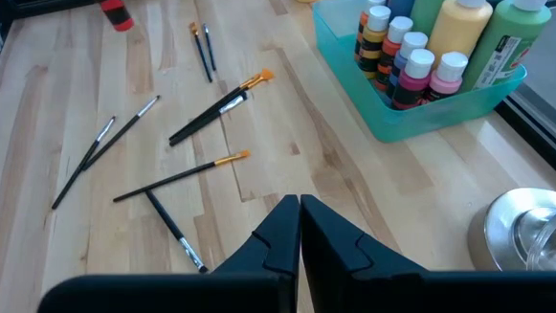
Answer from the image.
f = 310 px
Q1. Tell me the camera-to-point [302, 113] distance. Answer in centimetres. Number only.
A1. 43.5

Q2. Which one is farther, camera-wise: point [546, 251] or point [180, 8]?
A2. point [180, 8]

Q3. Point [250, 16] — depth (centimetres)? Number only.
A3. 58.7

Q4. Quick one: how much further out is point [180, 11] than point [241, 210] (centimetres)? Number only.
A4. 26.1

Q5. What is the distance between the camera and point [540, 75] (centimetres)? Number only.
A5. 166.0

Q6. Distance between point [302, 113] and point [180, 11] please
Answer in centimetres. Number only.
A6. 36.7

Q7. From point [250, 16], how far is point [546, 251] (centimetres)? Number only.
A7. 55.1

